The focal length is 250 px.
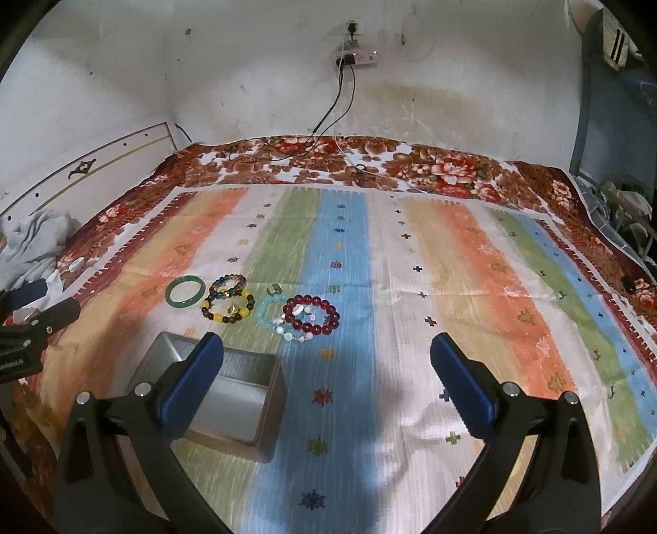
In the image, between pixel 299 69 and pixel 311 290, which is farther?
pixel 299 69

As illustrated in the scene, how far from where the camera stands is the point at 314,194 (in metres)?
0.69

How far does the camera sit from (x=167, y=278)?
403 mm

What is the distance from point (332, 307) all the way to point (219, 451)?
9.70 inches

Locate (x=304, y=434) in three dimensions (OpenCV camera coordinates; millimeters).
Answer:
(-25, 170, 213)

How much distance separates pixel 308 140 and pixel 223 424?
3.521 feet

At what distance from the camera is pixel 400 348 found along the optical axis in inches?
11.86

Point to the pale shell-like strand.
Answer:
[288, 336]

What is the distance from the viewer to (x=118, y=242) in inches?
19.80

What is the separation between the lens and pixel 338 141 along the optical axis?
0.98 m

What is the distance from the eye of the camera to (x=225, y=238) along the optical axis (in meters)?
0.51

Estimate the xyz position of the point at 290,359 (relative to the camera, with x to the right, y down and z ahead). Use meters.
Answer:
(-0.047, 0.114, 0.291)

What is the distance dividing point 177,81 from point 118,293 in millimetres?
1236

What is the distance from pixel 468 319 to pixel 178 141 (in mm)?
1463

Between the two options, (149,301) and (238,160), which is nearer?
(149,301)

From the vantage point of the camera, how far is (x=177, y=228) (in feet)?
1.80

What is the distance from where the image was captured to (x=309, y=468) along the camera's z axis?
0.18 m

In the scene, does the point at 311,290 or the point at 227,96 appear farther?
the point at 227,96
